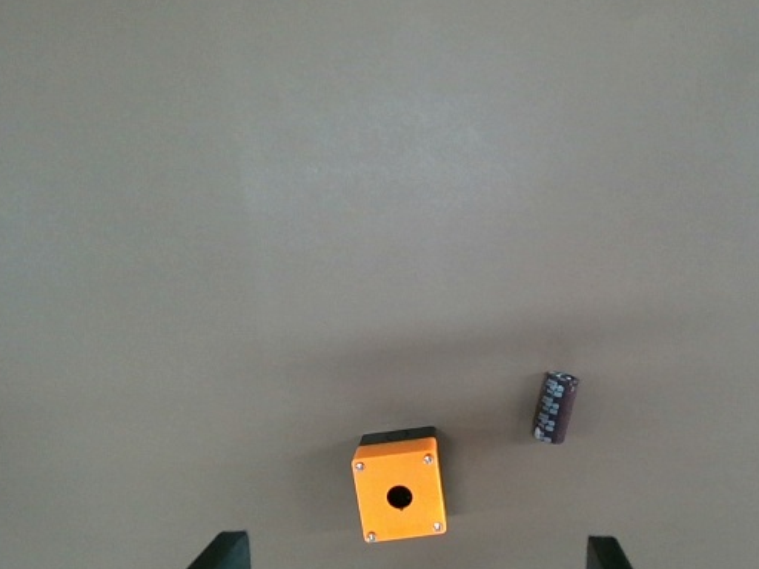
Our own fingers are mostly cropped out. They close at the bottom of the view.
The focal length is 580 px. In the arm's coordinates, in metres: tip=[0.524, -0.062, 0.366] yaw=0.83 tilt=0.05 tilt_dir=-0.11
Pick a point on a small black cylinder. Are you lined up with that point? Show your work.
Small black cylinder: at (556, 406)
Where the gripper would land: (434, 344)
Error right in the picture ≈ 0.109 m
Error up in the picture ≈ -0.056 m
Picture right, in the arm's axes = (cos(yaw), sin(yaw)) = (cos(0.83), sin(0.83)) = (0.675, 0.738)
Picture up, in the arm's axes = (-sin(yaw), cos(yaw)) = (-0.738, 0.675)
Move = error right × picture right + error up × picture up = 0.109 × (0.675, 0.738) + (-0.056) × (-0.738, 0.675) = (0.115, 0.043) m
Target = tip + move = (0.524, -0.062) + (0.115, 0.043) = (0.639, -0.019) m
Distance to move = √(0.115² + 0.043²) = 0.123 m
Lined up (within 0.02 m)? 0.123 ≥ 0.02, so no
